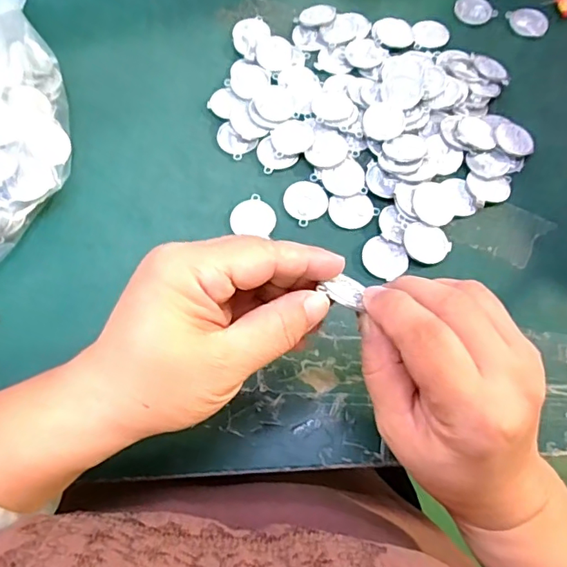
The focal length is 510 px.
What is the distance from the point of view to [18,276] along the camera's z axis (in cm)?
31.8

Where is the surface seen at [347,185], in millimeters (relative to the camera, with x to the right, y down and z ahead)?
(44, -67, 345)

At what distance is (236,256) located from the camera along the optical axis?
0.203 metres

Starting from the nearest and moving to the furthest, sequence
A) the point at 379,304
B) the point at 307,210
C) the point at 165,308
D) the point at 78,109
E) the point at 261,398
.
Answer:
the point at 165,308
the point at 379,304
the point at 261,398
the point at 307,210
the point at 78,109

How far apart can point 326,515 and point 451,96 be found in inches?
11.52

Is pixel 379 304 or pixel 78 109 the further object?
pixel 78 109

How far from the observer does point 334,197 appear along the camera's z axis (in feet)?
1.126

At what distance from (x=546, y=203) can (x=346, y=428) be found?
0.205m

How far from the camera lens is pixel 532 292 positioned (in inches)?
12.63

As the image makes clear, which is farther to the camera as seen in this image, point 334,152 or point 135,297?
point 334,152

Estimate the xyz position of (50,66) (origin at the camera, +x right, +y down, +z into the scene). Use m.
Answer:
(-0.171, -0.160, 0.372)

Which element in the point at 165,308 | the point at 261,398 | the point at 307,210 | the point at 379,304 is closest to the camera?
the point at 165,308

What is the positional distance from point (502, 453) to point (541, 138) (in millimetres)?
258

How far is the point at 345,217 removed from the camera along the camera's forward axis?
0.338 m

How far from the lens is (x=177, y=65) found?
1.299 feet

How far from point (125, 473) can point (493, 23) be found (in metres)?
0.427

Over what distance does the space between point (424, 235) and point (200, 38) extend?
0.793ft

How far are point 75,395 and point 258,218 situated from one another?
0.176m

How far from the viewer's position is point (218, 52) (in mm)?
400

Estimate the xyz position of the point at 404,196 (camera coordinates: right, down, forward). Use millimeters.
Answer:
(80, -57, 334)

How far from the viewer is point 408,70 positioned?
0.374 m

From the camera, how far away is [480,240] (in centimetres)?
33.3

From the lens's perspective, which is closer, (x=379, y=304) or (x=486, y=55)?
(x=379, y=304)
